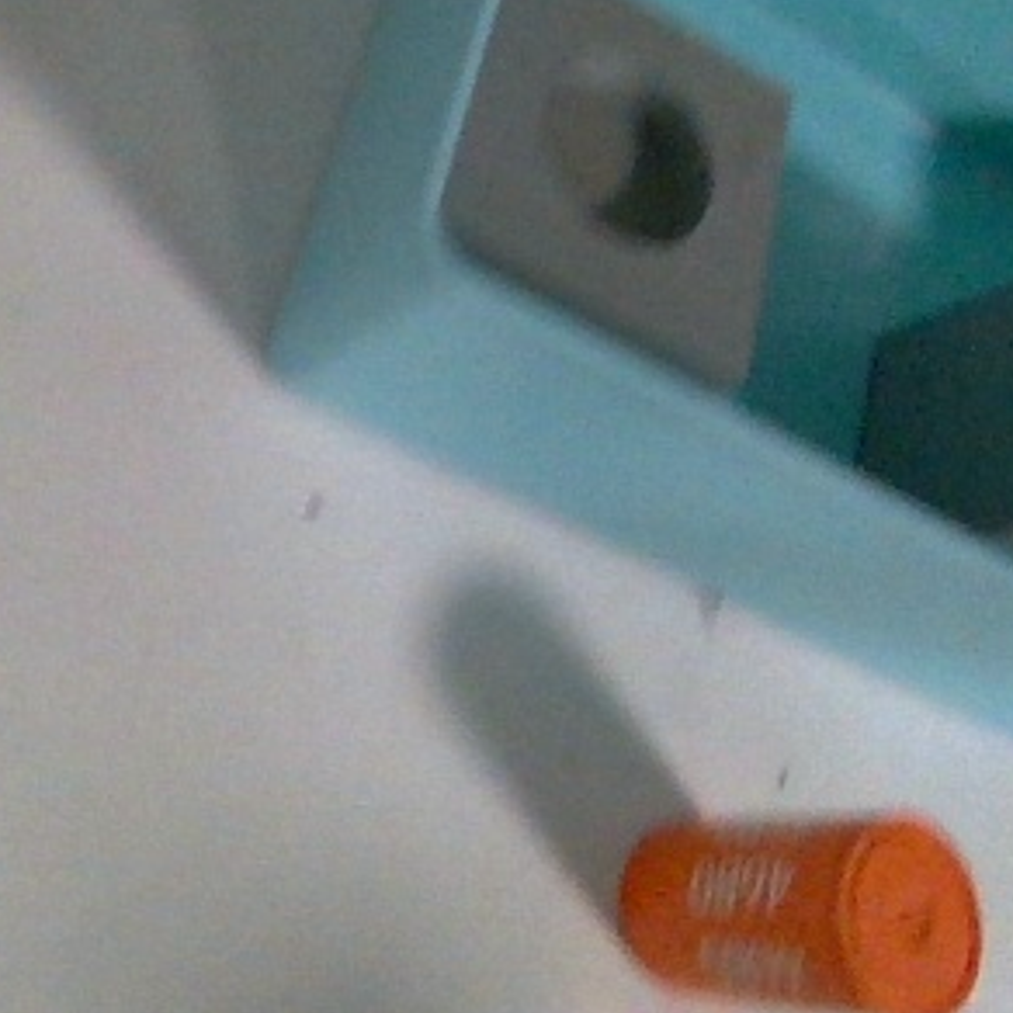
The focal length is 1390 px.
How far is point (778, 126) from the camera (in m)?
0.355
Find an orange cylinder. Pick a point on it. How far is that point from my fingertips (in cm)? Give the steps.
Where the fingertips would meet: pixel (460, 662), depth ≈ 10.2 cm
Orange cylinder: pixel (851, 914), depth ≈ 30.0 cm
Forward = object depth - fingertip depth = 30.0 - 10.2 = 19.8 cm
Right of the fingertips ≈ 10.3 cm
Down from the fingertips ≈ 9.7 cm
Distance = √(forward² + right² + down²) = √(19.8² + 10.3² + 9.7²) = 24.3 cm
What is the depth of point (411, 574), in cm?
36.9
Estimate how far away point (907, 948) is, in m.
0.301
